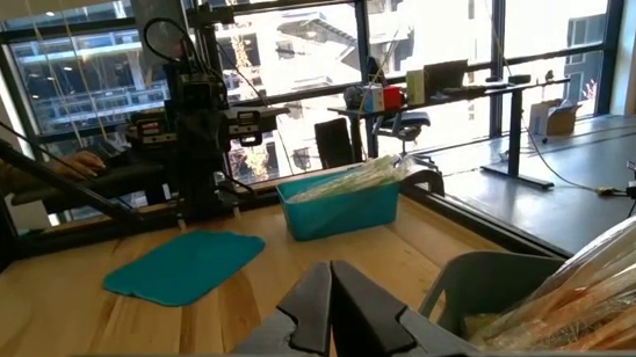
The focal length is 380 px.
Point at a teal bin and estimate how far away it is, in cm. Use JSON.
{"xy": [341, 213], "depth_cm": 57.9}
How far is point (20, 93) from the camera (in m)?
3.114
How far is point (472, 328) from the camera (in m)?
0.285
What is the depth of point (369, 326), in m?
0.067
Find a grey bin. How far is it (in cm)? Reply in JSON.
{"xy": [489, 279], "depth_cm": 31.4}
